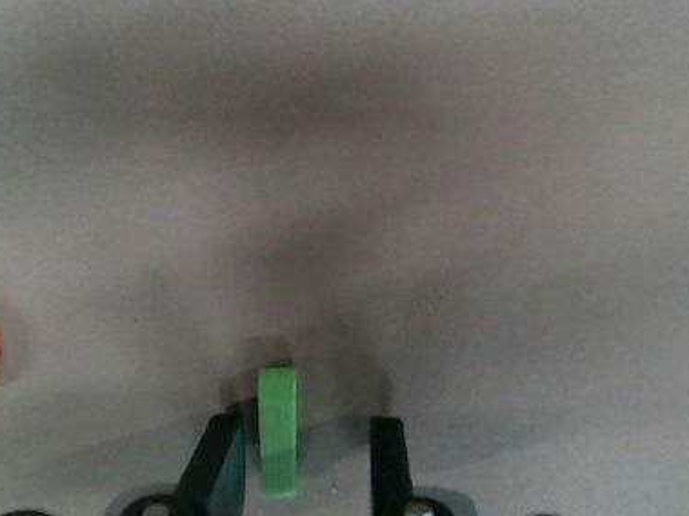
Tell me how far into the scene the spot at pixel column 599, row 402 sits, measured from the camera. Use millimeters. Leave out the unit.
161
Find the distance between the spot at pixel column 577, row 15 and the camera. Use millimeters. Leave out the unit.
125
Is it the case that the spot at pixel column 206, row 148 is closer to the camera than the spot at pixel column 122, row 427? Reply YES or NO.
YES.
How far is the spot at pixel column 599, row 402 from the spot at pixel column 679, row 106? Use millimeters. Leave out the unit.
69
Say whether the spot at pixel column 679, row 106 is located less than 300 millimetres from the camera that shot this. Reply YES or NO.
YES.
